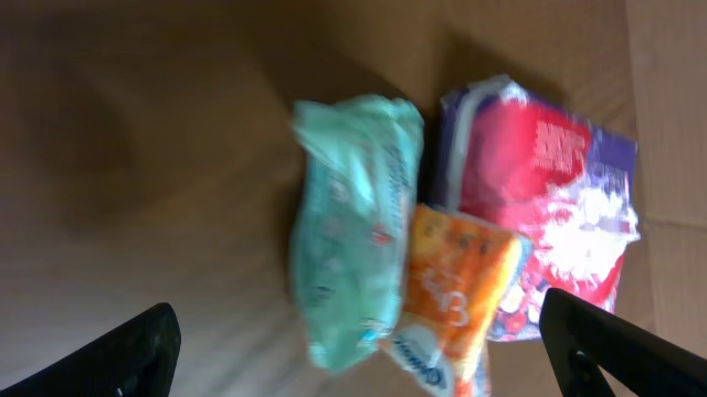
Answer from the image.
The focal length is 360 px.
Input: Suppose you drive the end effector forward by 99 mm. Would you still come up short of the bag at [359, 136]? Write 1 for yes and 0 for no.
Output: 0
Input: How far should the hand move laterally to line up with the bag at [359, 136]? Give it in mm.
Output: right by 3
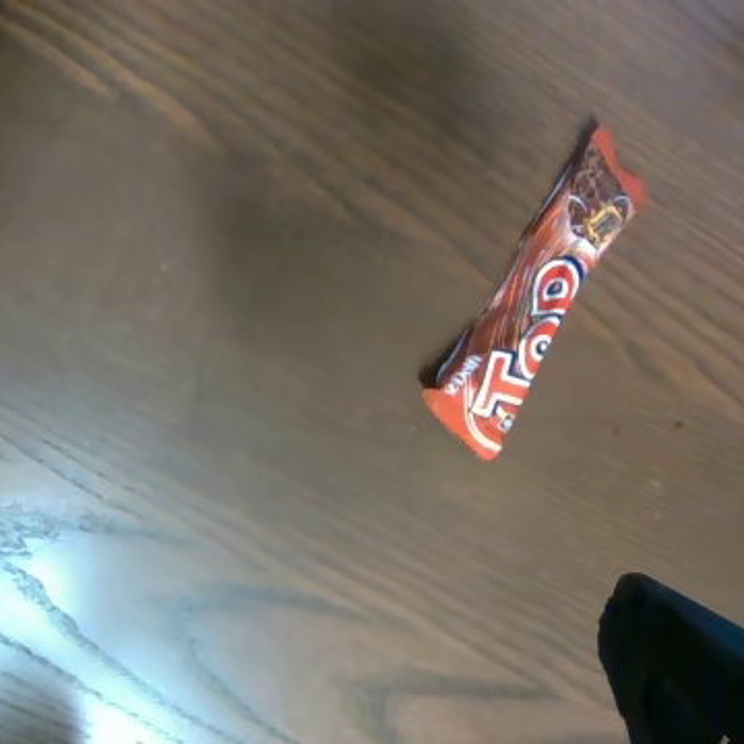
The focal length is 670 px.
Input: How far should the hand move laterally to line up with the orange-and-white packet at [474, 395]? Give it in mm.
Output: right by 96
